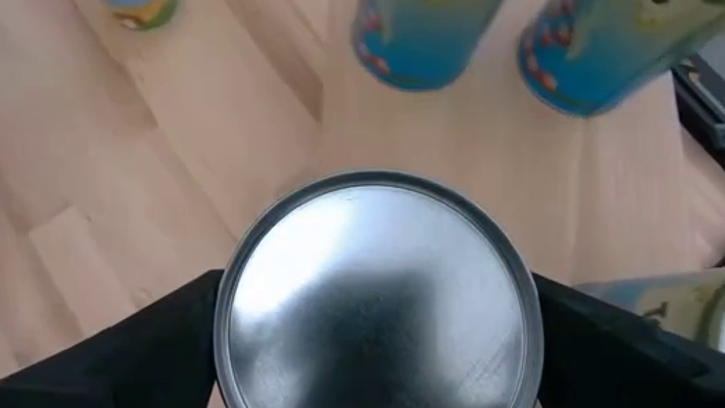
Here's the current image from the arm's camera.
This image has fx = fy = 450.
Q1. Pixel (646, 398) is how far from pixel (64, 262)? Give it in mm. No need to be exact. Leave out the unit.
A1. 388

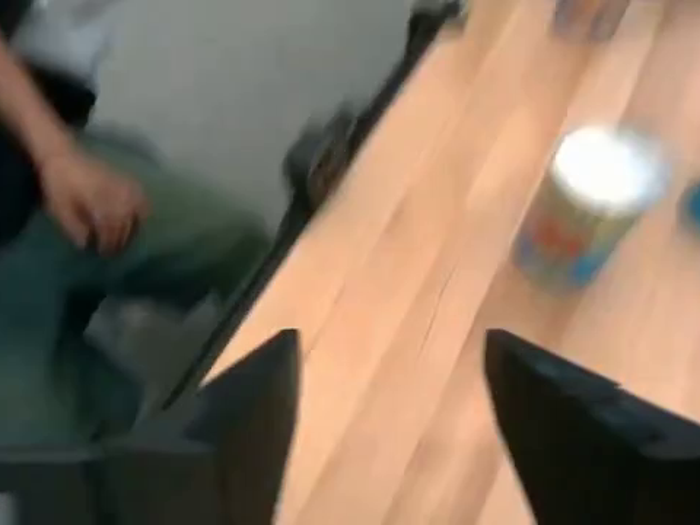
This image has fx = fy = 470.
Q2. Pixel (446, 166) is how far from pixel (22, 312)? Give it in mm. No need to be exact. Leave out the unit.
A2. 454

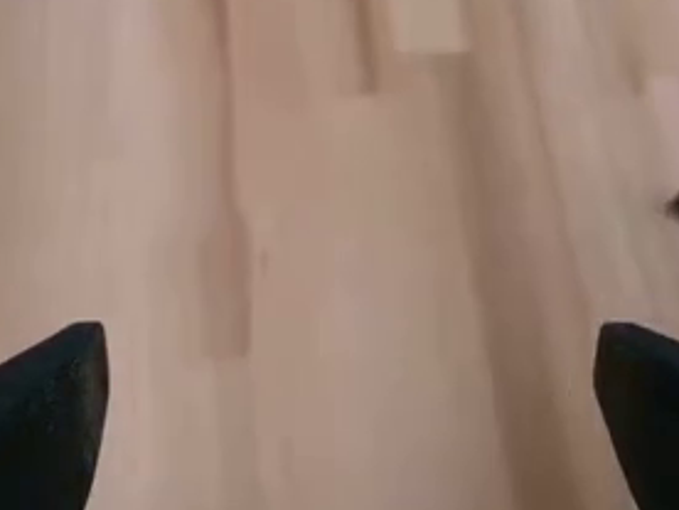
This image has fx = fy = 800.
Q3. Pixel (638, 474) is how far from pixel (340, 94)? Give it in mm. No need to be exact. Leave out the unit.
A3. 347

